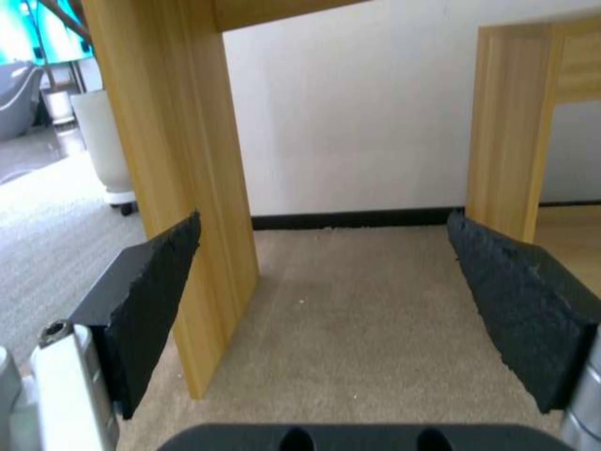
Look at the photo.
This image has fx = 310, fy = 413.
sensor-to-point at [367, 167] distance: 1.076 m
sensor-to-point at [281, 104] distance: 1.079 m
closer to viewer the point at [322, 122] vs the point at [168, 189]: the point at [168, 189]
